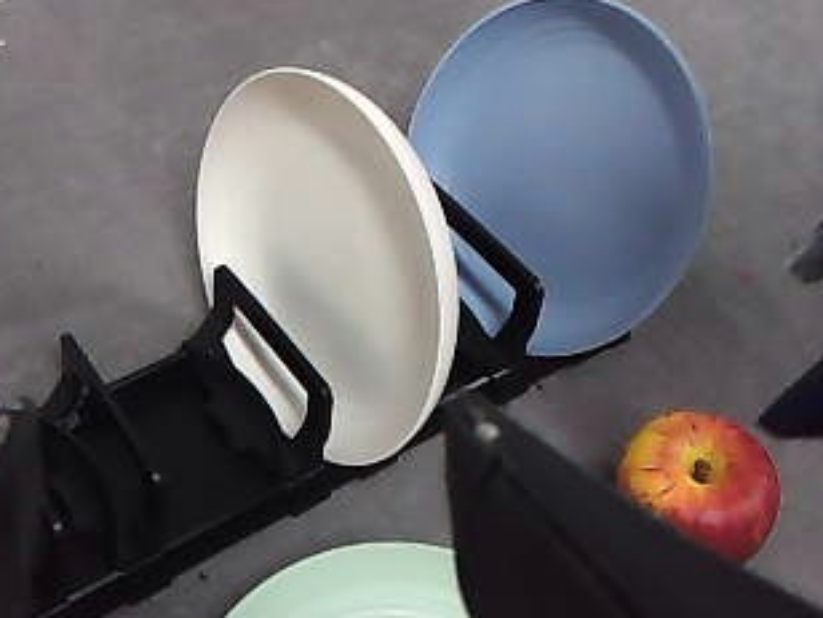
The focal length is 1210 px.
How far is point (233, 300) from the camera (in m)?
0.641
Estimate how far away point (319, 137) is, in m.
0.606
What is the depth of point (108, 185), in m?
0.806
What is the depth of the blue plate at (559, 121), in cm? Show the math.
Physical size: about 18.1 cm
Edges: (498, 13), (661, 299)
Size in pixels = sqrt((661 - 498)^2 + (299 - 13)^2) = 329 px
Depth = focal length * physical size / size in pixels = 1210 * 18.1 / 329 = 66.6 cm
